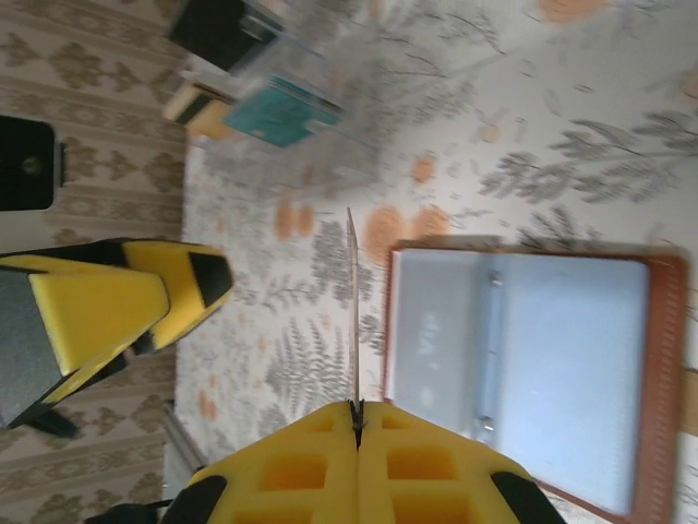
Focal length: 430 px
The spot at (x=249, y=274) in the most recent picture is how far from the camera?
46.7 centimetres
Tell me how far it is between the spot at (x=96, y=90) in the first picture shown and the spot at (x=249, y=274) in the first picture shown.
45.0 centimetres
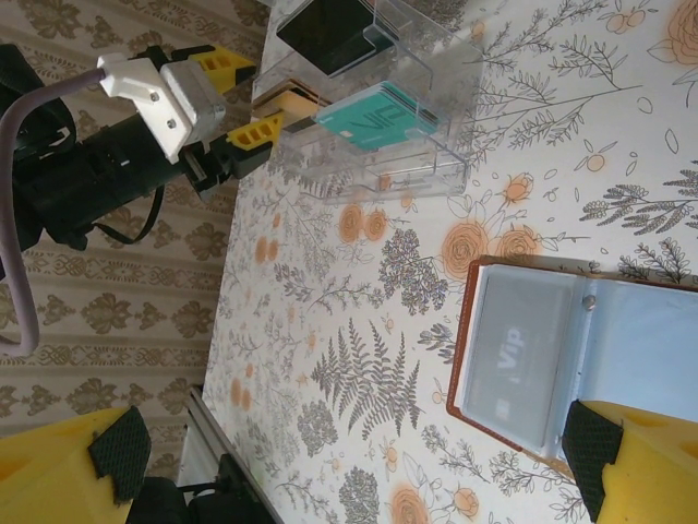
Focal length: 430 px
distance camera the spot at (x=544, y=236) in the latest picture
24.7 centimetres
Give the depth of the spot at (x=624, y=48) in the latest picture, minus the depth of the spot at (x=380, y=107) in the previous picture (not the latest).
-7.0 centimetres
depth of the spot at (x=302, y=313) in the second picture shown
47.0 centimetres
